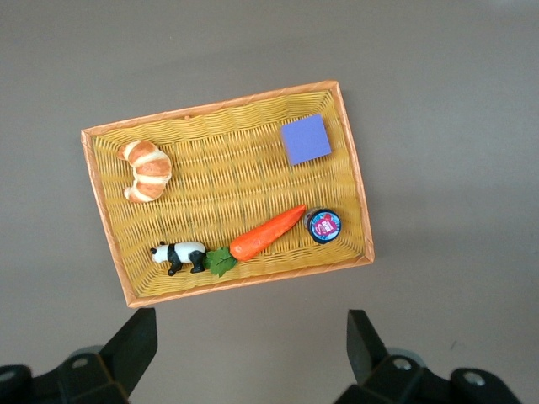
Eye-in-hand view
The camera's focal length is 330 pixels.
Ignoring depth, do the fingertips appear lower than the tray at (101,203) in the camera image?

yes

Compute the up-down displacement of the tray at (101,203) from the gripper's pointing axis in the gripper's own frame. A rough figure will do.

37 mm up

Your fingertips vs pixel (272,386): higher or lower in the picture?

higher

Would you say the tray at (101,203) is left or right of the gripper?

left

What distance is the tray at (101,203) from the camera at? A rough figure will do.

495 mm

